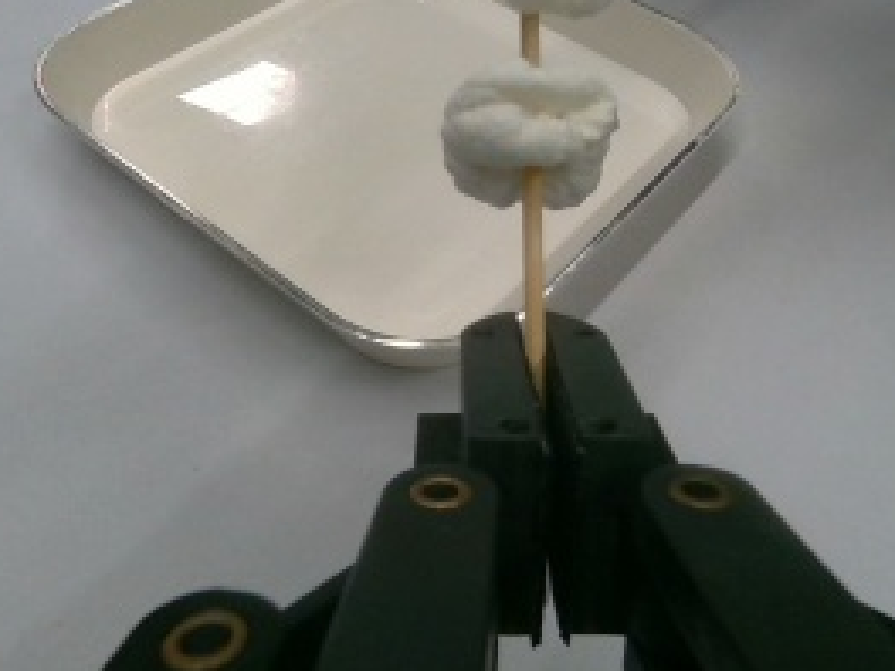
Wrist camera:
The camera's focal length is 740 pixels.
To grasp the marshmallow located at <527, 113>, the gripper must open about 2.1 centimeters.
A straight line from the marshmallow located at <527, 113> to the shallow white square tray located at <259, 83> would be 14.4 centimeters long.
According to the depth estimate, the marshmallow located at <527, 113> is 9.6 centimeters from the camera.
